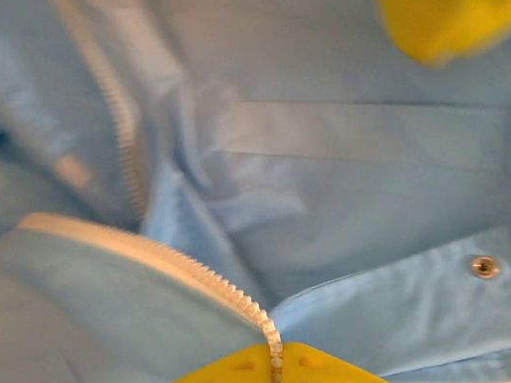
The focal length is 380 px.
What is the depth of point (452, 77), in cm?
19.2
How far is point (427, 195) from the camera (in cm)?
19.7
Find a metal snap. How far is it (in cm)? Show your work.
Position in the image: (485, 267)
Opposite edges: (472, 267), (499, 267)
Size in the image = 499 − 472 = 27 px
True size ≈ 1.2 cm
Depth = focal length × true size / size in the image = 380 × 1.2 / 27 = 16.9 cm
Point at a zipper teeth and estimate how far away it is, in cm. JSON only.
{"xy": [116, 100], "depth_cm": 22.1}
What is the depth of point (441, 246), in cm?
18.9
